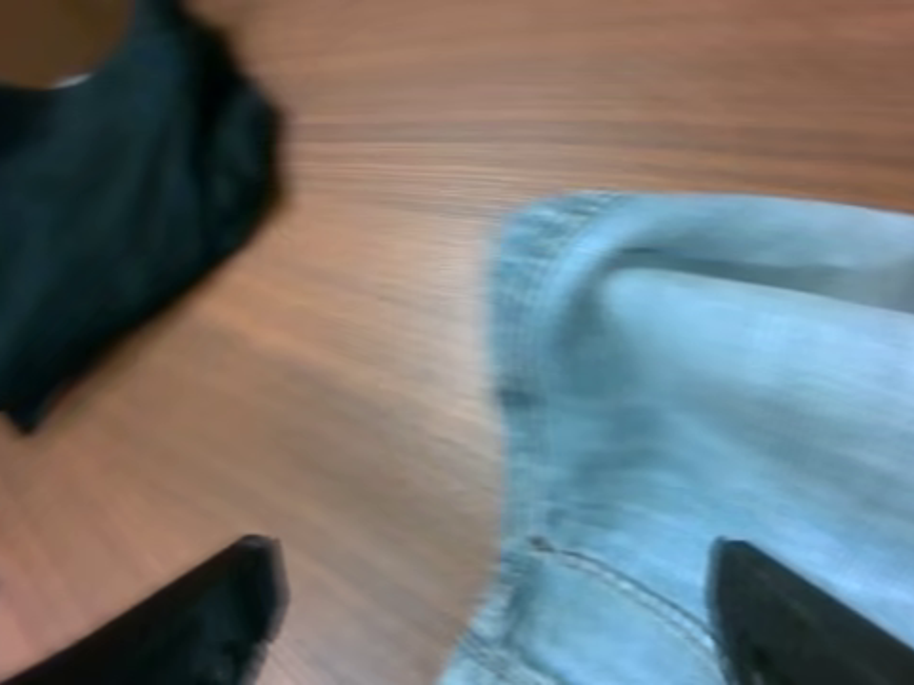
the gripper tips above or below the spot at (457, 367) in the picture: below
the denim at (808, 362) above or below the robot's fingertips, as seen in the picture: above
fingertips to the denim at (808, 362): 152 millimeters
